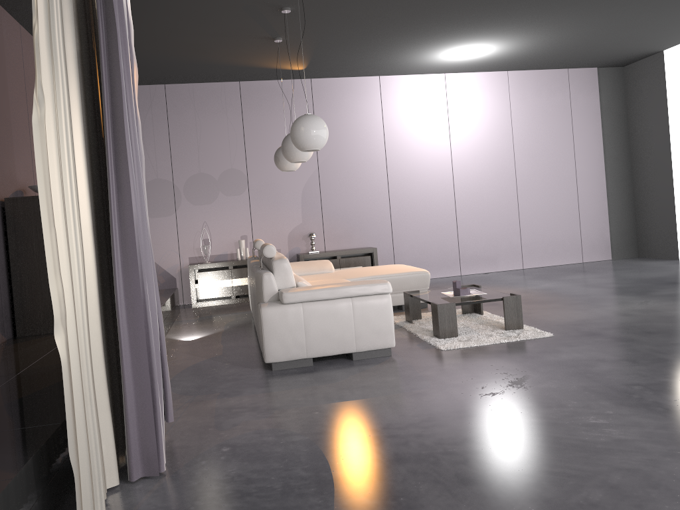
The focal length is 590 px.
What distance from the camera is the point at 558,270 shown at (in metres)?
8.38

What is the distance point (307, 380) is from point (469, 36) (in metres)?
4.81

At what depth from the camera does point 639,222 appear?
30.2ft

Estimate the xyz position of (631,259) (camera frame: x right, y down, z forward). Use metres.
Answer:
(4.48, 0.51, 9.04)

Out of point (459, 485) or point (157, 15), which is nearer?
point (459, 485)

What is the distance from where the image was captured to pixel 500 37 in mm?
7043

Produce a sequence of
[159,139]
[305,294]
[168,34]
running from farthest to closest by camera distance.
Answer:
[159,139]
[168,34]
[305,294]

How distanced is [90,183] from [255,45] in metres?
4.49

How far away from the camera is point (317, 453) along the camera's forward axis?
2.56m

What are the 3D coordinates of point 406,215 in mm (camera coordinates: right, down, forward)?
(963, -152, 8570)

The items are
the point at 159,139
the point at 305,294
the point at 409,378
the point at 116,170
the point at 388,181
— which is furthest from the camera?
the point at 388,181

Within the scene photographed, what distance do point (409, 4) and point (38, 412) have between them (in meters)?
4.74

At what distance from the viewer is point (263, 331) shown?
13.1 feet

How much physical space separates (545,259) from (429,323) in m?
4.45

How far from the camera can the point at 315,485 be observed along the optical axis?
225 cm

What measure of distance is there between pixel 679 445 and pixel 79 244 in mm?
2437

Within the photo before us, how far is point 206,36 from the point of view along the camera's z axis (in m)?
6.10

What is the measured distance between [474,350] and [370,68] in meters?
4.93

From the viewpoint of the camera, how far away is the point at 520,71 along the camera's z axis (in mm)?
8901

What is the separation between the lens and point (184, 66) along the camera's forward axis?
23.5 ft

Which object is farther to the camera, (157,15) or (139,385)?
(157,15)

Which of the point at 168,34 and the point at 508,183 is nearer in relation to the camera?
the point at 168,34

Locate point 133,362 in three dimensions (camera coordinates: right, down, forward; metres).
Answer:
(-0.84, 0.56, 2.40)
